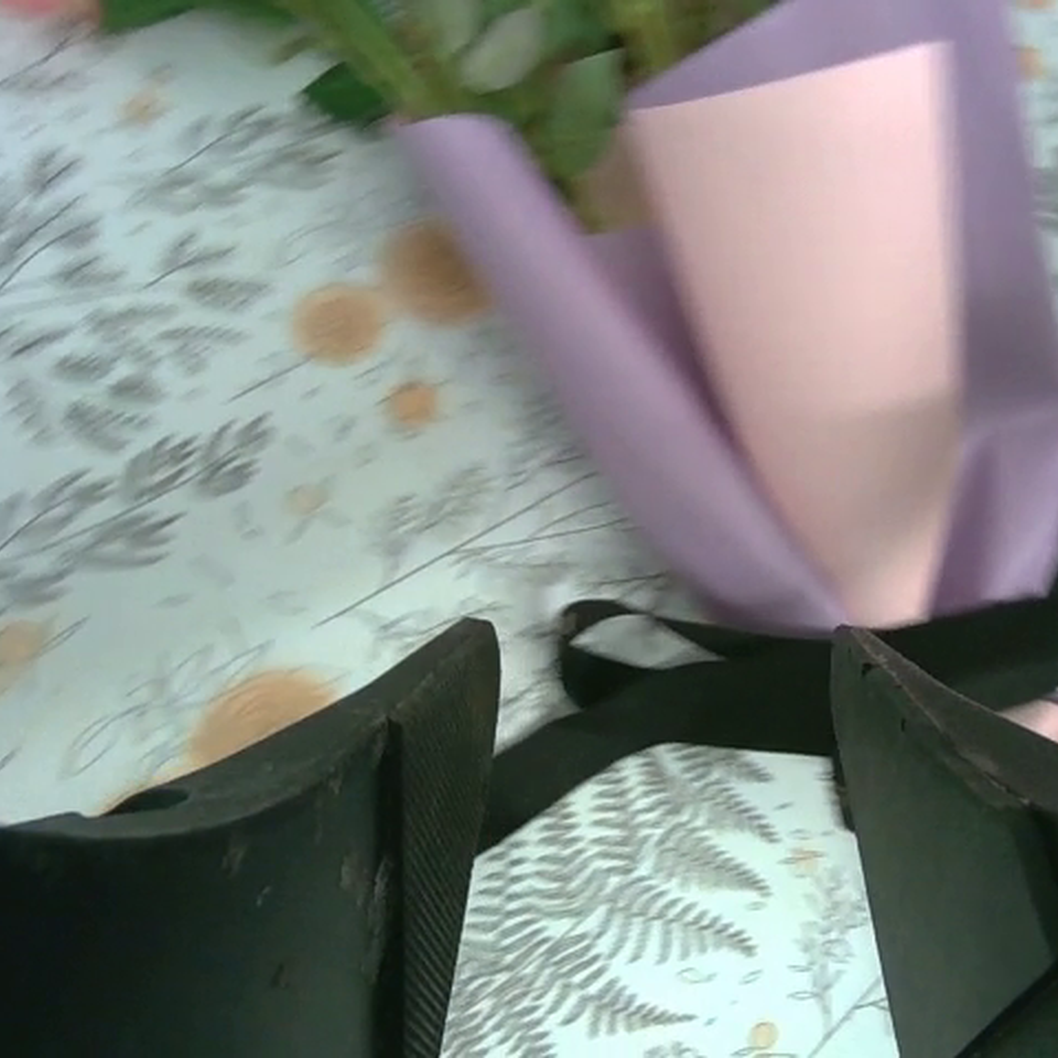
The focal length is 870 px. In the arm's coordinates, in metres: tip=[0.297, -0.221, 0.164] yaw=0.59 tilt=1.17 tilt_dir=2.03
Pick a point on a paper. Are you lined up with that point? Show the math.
Paper: at (818, 375)
Going straight down, the gripper lands at: (526, 706)
Error right in the image ≈ 0.058 m
Error up in the image ≈ 0.081 m
Image right, in the arm's axes = (cos(yaw), sin(yaw)) = (cos(0.59), sin(0.59)) = (0.831, 0.556)
Image up, in the arm's axes = (-sin(yaw), cos(yaw)) = (-0.556, 0.831)
Move = error right · image right + error up · image up = 0.058 · (0.831, 0.556) + 0.081 · (-0.556, 0.831) = (0.003, 0.100) m
New position = tip + move = (0.297, -0.221) + (0.003, 0.100) = (0.300, -0.121) m
Length of the move = √(0.003² + 0.100²) = 0.100 m
Lined up (within 0.02 m)? 0.100 ≥ 0.02, so no
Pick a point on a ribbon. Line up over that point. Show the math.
Ribbon: at (686, 706)
Going straight down, the gripper lands at: (526, 706)
Error right in the image ≈ 0.050 m
Error up in the image ≈ 0.000 m
Image right, in the arm's axes = (cos(yaw), sin(yaw)) = (cos(0.59), sin(0.59)) = (0.831, 0.556)
Image up, in the arm's axes = (-sin(yaw), cos(yaw)) = (-0.556, 0.831)
Move = error right · image right + error up · image up = 0.050 · (0.831, 0.556) + 0.000 · (-0.556, 0.831) = (0.042, 0.028) m
New position = tip + move = (0.297, -0.221) + (0.042, 0.028) = (0.339, -0.193) m
Length of the move = √(0.042² + 0.028²) = 0.050 m
Lined up before the move (within 0.02 m)? 0.050 ≥ 0.02, so no
